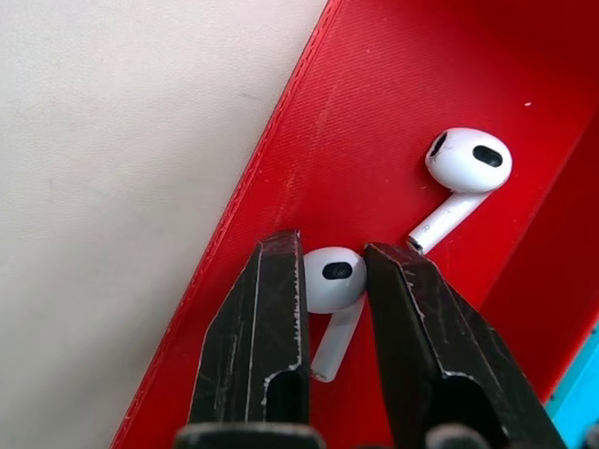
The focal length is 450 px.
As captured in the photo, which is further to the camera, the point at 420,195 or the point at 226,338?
the point at 420,195

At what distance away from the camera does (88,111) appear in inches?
3.91

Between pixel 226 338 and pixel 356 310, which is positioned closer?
pixel 226 338

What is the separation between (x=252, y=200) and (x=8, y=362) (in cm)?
6.8

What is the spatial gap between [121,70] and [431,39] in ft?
0.233

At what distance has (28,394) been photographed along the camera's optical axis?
0.349 feet

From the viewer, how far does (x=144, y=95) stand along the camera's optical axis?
0.330 ft

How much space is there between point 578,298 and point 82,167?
11.5 cm

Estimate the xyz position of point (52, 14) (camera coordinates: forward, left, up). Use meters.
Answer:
(0.095, 0.052, 0.045)

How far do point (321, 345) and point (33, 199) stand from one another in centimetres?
7.6

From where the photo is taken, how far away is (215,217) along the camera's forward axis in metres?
0.107

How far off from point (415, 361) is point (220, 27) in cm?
8.0

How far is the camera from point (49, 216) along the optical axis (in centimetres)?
10.1

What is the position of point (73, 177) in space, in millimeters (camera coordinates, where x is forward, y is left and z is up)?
(101, 51, 10)

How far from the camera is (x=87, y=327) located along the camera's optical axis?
106 millimetres

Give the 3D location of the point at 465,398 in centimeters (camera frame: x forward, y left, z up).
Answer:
(6.2, -2.3, -2.4)

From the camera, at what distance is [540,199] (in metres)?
0.120

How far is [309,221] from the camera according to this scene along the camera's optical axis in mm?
109

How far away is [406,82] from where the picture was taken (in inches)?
4.21
